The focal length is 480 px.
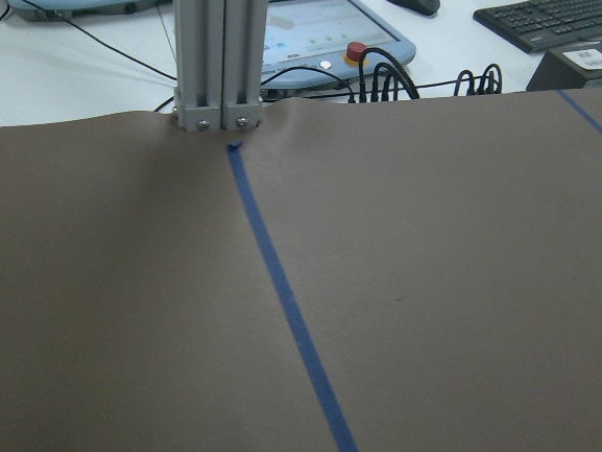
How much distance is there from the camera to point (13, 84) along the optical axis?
56.2 centimetres

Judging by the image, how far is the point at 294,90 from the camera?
61.4cm

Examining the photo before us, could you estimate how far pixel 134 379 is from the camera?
259mm

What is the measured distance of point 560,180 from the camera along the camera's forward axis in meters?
0.44

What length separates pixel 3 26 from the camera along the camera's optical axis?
63.2 cm

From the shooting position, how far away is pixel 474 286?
339 millimetres

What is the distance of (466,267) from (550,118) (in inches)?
9.98

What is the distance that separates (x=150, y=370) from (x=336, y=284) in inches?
4.96

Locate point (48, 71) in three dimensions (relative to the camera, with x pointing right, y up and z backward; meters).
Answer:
(-0.301, 0.185, -0.586)

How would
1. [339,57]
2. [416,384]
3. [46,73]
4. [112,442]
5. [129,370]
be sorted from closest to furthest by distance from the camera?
[112,442] → [129,370] → [416,384] → [46,73] → [339,57]

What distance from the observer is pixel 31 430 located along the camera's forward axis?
0.772ft

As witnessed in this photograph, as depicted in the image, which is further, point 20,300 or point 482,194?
point 482,194

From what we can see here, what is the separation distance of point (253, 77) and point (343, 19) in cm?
41.5

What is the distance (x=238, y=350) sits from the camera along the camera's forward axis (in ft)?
0.92

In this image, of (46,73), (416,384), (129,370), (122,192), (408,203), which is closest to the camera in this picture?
(129,370)

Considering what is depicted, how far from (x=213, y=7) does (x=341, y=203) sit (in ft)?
0.54

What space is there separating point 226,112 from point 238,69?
3.7 centimetres

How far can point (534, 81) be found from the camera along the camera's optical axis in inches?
28.06

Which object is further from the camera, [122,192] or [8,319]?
[122,192]

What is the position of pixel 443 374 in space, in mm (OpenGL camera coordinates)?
(86, -89, -289)

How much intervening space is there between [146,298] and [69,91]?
0.38 metres

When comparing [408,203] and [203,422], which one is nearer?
[203,422]

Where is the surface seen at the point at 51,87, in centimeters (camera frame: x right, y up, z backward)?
(-28.9, 16.1, -56.8)
